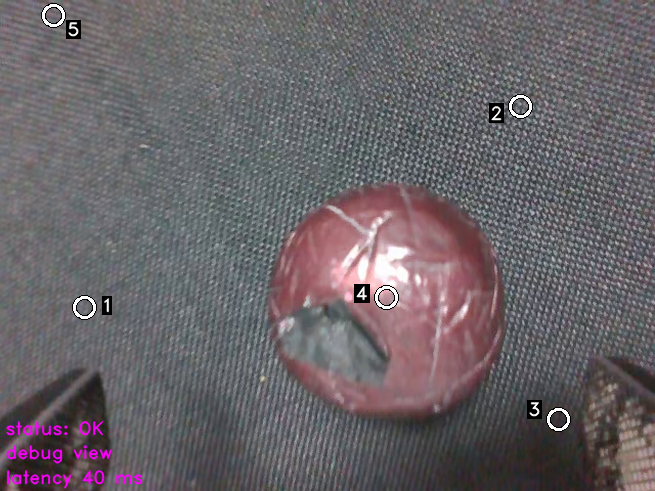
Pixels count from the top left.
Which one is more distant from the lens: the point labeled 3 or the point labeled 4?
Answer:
the point labeled 3
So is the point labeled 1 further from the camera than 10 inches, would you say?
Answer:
no
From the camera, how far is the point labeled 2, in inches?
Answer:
approximately 6.9 inches
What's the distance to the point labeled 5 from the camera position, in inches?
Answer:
approximately 7.3 inches
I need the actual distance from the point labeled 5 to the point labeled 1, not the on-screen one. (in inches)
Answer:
approximately 3.5 inches
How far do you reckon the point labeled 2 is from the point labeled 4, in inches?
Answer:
approximately 3.0 inches
